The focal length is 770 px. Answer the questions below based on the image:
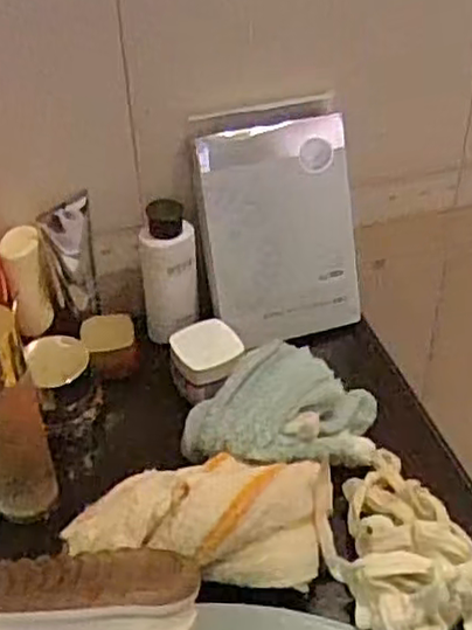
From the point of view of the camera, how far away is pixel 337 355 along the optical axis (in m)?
0.70

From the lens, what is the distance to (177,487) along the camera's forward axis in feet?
1.57

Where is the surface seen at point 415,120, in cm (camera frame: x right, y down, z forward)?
(15.3, -16.5, 65.0)

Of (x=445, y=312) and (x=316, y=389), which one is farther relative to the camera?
(x=445, y=312)

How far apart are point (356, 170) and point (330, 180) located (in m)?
0.04

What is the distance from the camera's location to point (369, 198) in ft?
2.33

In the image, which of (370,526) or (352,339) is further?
(352,339)

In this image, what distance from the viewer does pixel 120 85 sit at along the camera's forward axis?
2.048 feet

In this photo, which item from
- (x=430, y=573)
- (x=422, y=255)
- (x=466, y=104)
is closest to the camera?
(x=430, y=573)

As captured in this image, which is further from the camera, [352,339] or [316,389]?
[352,339]

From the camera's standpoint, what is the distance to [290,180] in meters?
0.63

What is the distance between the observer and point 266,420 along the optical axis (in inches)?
20.53

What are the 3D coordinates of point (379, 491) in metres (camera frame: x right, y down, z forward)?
(0.096, 0.118, 0.528)

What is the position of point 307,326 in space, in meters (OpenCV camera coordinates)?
(0.062, 0.010, 0.668)

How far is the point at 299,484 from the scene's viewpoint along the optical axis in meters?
0.49

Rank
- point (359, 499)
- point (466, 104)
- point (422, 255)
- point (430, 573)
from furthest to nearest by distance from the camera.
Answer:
point (422, 255) → point (466, 104) → point (359, 499) → point (430, 573)

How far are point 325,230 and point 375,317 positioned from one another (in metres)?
0.20

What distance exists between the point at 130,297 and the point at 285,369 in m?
0.22

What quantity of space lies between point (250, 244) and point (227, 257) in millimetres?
23

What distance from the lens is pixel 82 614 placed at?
380 millimetres

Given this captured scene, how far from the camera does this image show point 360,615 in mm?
463

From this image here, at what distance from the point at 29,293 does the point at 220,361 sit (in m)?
0.17

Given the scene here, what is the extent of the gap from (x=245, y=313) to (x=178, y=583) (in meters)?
0.29
